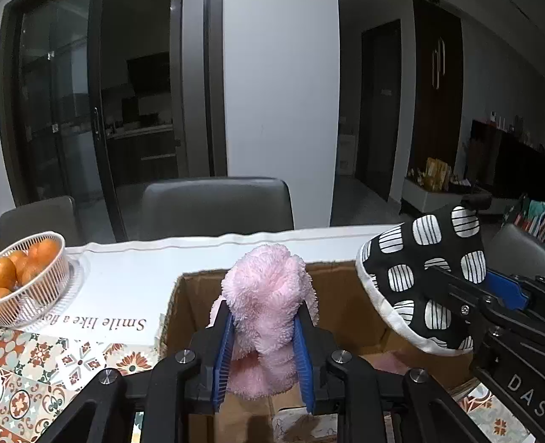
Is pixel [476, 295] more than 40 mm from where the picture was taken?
yes
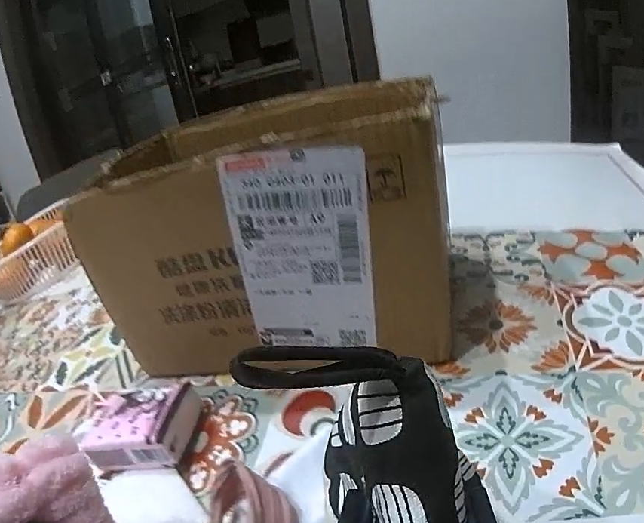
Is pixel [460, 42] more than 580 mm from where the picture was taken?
yes
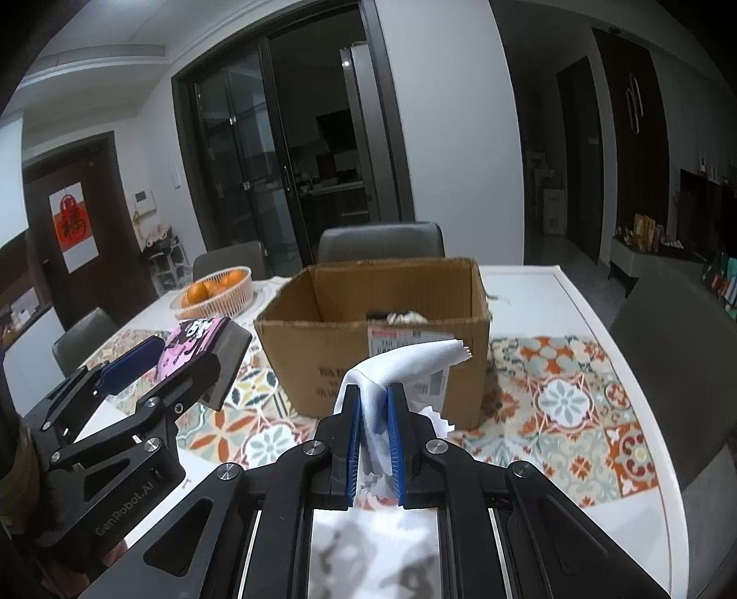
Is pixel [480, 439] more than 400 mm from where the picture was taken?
no
